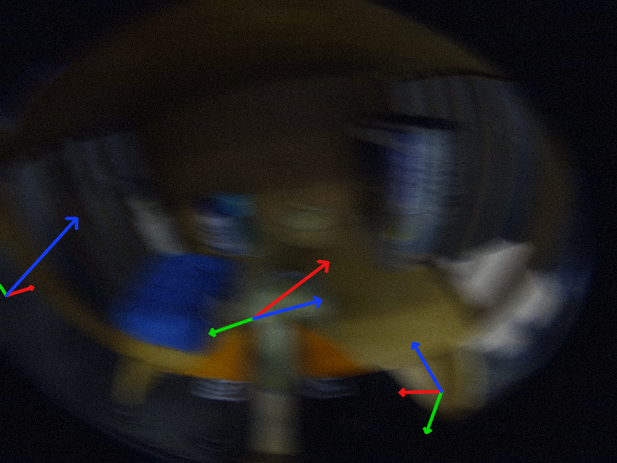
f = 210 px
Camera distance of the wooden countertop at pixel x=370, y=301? Along the camera's viewing axis, the wooden countertop at pixel x=370, y=301 is 0.302 metres out.
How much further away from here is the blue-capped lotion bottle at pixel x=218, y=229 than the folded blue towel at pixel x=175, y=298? Along the viewing axis, the blue-capped lotion bottle at pixel x=218, y=229 lies beyond the folded blue towel at pixel x=175, y=298 by 0.144 metres.
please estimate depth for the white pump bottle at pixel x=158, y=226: Along the camera's viewing axis, the white pump bottle at pixel x=158, y=226 is 0.346 metres out.
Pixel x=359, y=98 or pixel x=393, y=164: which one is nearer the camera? Of pixel x=359, y=98 and pixel x=393, y=164, the one in front from the camera's view is pixel x=393, y=164.
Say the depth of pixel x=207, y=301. Measured from the camera, pixel x=207, y=301 is 0.249 metres away.
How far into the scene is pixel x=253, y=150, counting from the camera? In camera coordinates, pixel x=253, y=150 has a depth of 0.395 metres.
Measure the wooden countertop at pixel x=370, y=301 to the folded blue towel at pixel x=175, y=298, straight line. The folded blue towel at pixel x=175, y=298 lies at a distance from the wooden countertop at pixel x=370, y=301 of about 0.295 metres.
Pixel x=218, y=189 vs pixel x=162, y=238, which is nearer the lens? For pixel x=218, y=189 versus pixel x=162, y=238, closer to the camera is pixel x=162, y=238.
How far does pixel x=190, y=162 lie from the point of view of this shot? The image puts pixel x=190, y=162 at a depth of 0.386 metres.
